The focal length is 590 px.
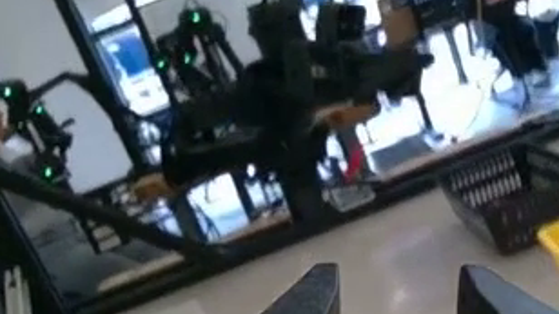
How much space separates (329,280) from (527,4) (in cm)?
433.2

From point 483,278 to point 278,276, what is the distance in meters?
0.65

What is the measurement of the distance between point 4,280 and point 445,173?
59.2cm

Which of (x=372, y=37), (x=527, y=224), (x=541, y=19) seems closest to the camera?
(x=527, y=224)

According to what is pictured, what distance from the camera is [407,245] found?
63.2 cm

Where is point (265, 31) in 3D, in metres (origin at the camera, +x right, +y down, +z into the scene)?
(-0.012, -0.138, 0.673)

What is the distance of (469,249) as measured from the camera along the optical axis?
0.56 m

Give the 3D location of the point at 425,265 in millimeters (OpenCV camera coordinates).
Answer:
(144, 106, 559)

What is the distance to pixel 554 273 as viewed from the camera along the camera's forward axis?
463 mm

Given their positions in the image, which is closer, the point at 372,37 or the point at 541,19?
the point at 372,37

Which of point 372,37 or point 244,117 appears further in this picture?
point 244,117

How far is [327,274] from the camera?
9.9cm

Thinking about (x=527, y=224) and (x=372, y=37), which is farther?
(x=372, y=37)

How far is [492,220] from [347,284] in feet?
0.53

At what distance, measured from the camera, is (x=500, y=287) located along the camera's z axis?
8.9 centimetres

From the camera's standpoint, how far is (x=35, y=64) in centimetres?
395.9

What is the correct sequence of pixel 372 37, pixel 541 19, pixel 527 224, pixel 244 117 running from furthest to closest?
pixel 541 19, pixel 244 117, pixel 372 37, pixel 527 224

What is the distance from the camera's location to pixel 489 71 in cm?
393.9

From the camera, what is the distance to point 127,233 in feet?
2.71

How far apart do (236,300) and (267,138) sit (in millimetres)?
204

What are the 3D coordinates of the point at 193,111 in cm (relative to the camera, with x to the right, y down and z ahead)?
(-11.5, -6.1, 84.0)

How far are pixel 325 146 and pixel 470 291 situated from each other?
26.45 inches

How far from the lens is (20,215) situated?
0.84 meters
